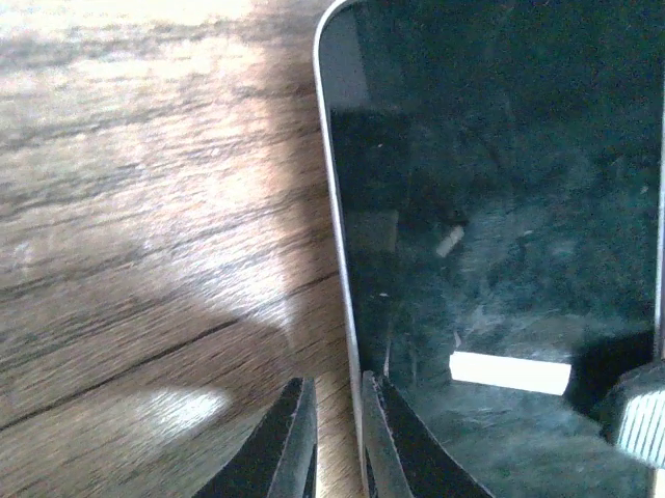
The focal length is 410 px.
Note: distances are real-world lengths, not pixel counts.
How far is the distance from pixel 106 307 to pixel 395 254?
2.37 inches

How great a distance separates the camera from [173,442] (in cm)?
8.3

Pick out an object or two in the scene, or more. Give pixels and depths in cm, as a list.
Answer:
- white-framed black-screen phone (499,208): 9.4 cm
- knurled grey knob (639,425): 8.7 cm

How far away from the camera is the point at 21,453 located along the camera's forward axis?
0.066 metres

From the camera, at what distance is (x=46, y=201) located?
0.065 metres

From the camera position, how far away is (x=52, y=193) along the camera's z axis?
0.216 feet

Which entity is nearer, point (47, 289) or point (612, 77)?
point (47, 289)

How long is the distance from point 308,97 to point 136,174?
4.4 centimetres

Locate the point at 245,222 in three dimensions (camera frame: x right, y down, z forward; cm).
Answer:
(-2.0, -0.7, 8.9)

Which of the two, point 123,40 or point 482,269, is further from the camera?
point 482,269

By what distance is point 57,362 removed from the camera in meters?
0.068

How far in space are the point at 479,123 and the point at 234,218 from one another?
0.058 m

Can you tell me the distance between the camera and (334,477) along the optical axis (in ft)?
0.373

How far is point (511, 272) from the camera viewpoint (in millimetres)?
97

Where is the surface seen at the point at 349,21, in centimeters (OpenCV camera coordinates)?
(0.3, -4.8, 8.4)

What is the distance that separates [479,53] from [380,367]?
76mm

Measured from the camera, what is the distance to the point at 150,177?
7.5 centimetres
